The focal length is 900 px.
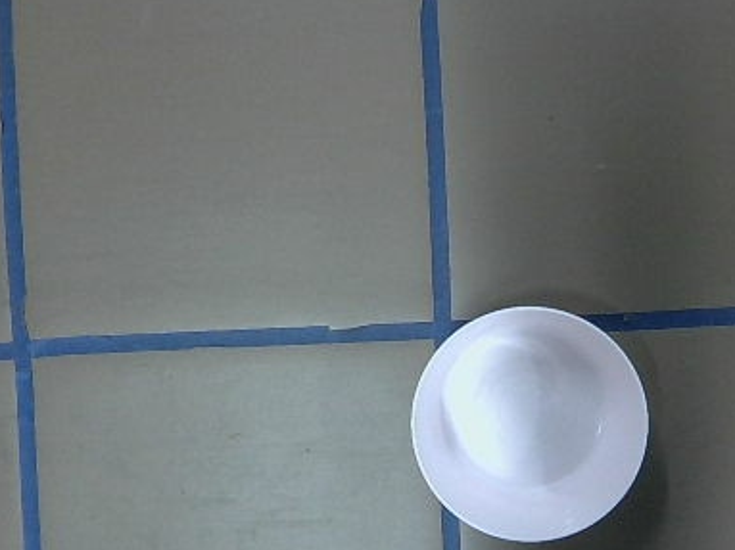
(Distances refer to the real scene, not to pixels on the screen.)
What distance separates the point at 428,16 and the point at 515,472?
0.819 ft

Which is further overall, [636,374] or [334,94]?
[334,94]

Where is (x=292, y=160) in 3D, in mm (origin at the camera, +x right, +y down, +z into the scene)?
(-40, -63, 495)

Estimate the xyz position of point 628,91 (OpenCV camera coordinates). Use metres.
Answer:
(0.139, -0.098, 0.468)

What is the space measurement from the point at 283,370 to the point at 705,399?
0.751 feet

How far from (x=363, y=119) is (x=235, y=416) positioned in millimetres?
177

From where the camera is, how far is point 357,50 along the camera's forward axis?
48.7cm

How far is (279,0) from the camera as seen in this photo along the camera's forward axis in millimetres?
492

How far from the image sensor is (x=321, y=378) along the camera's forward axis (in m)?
0.495

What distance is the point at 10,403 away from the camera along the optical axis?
51.9 centimetres

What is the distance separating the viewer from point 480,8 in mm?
477

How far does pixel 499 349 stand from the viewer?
475 mm

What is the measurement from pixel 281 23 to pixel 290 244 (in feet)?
0.391

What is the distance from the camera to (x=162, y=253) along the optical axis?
506 millimetres

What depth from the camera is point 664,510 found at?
472 millimetres

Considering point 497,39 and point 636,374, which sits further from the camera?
point 497,39

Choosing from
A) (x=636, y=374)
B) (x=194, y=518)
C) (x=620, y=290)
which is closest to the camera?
(x=636, y=374)

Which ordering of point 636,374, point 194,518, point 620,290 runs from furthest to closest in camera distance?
point 194,518
point 620,290
point 636,374

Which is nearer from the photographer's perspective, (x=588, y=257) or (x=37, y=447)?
(x=588, y=257)

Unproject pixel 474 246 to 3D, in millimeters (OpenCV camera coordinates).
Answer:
(58, -16, 483)

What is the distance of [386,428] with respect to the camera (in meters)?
0.491

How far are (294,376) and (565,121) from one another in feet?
0.661

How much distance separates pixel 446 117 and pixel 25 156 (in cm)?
23.2
